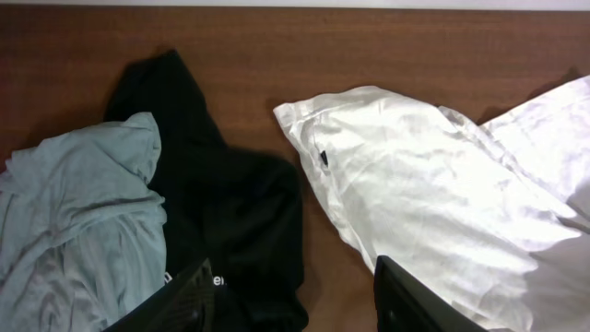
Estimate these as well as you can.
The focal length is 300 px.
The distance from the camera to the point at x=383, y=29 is 365 millimetres.
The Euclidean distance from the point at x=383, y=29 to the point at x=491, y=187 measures 227 millimetres.
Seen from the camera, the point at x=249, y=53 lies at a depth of 351 millimetres.
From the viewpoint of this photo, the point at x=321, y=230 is 335 millimetres away.
